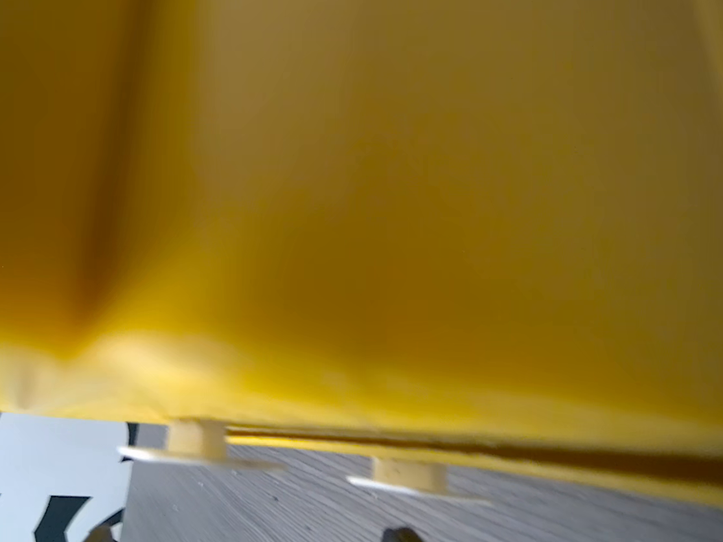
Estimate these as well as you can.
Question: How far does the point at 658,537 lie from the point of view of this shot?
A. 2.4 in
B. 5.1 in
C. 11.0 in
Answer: B

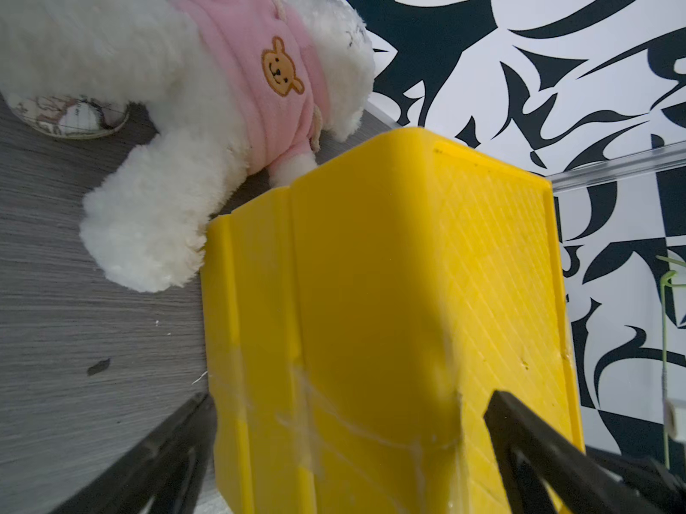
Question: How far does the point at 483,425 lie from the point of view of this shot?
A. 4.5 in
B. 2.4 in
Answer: A

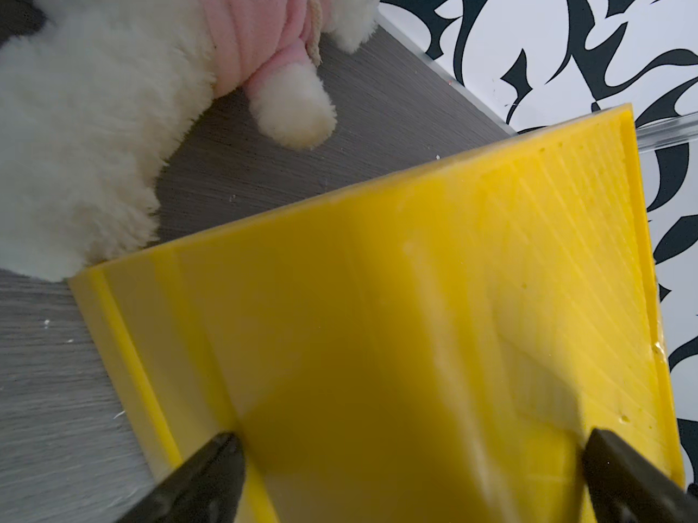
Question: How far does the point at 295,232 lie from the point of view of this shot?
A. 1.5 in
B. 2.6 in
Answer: B

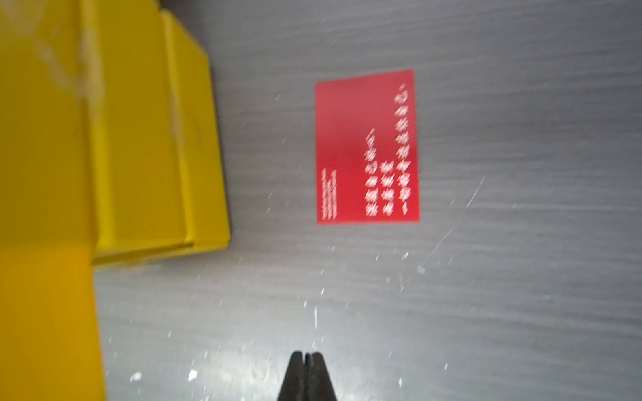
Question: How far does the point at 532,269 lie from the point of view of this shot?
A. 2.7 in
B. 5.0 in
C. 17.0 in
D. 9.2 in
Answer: D

